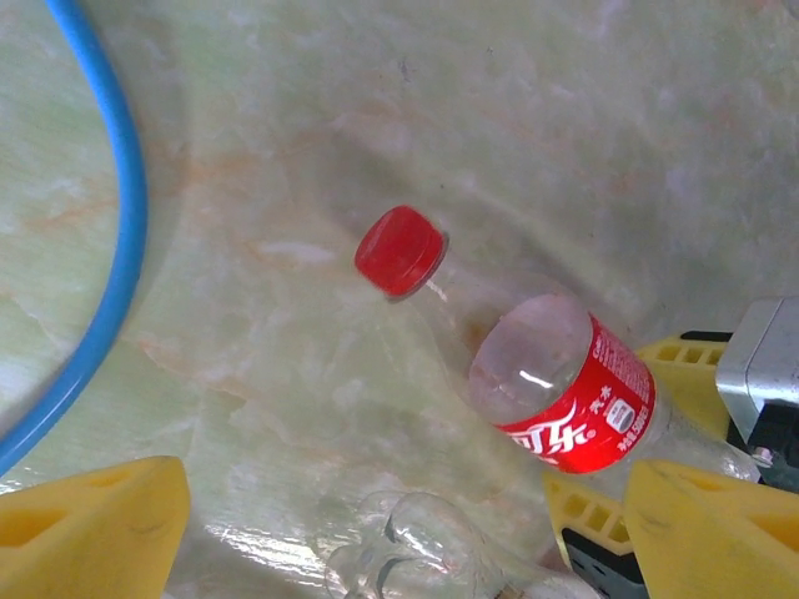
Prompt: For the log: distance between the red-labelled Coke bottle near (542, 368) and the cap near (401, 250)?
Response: 7.1 cm

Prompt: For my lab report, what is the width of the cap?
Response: 2.8 cm

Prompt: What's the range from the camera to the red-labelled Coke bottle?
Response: 18.3 cm

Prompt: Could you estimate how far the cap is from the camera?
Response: 16.0 cm

